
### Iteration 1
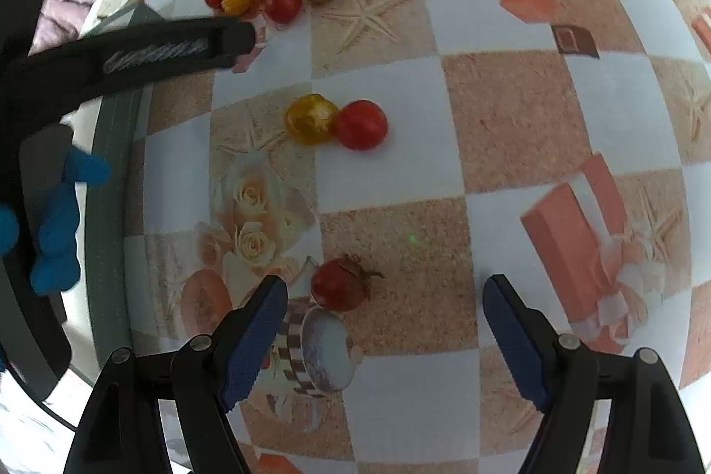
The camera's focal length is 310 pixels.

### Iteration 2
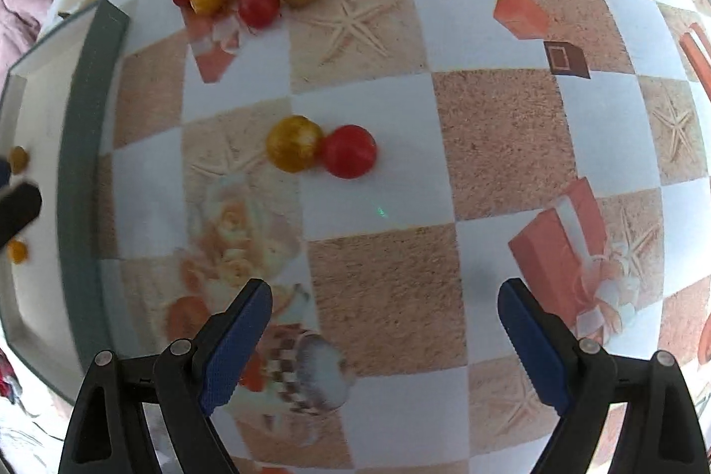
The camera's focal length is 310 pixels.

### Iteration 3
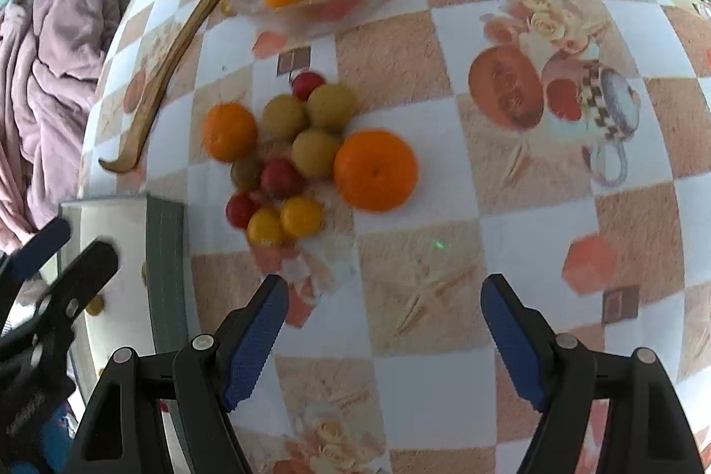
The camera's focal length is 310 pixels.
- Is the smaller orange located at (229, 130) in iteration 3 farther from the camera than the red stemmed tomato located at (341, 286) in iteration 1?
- Yes.
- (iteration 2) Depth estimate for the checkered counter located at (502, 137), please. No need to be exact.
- 5 in.
